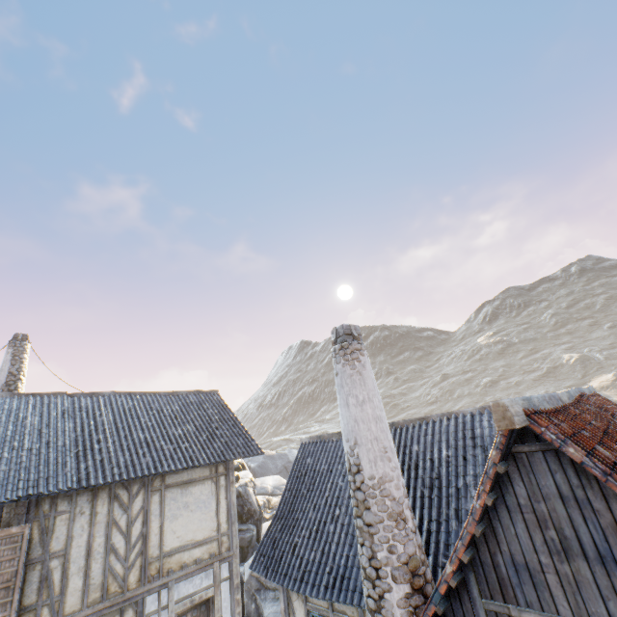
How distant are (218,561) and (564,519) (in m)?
10.1

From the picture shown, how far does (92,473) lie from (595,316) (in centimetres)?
9105

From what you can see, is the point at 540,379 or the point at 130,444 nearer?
the point at 130,444

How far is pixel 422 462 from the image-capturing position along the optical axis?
7.05 meters

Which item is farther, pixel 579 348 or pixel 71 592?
pixel 579 348

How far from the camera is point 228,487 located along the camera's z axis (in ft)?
35.6

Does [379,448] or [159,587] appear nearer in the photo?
[379,448]

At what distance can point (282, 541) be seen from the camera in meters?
8.16

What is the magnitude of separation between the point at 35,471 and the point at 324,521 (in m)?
7.46

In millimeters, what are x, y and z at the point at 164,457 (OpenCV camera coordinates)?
(-4584, 4738, 9812)

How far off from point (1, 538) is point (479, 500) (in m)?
9.93

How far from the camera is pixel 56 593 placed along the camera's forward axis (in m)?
7.35

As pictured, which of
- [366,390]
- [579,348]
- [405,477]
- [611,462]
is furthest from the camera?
[579,348]

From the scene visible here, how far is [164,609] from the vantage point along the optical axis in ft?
27.9

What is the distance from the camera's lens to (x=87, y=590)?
768 centimetres

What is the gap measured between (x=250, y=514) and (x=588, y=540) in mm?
14228

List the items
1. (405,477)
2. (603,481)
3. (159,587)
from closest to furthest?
(603,481)
(405,477)
(159,587)

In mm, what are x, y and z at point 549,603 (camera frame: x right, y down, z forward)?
(2834, 3470, 3635)

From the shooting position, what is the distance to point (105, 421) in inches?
412

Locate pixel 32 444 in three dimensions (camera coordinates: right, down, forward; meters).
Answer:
(-7.67, 3.79, 8.57)

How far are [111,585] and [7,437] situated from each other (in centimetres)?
489

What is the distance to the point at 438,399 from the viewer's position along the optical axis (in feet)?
195

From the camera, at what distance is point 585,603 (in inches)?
135
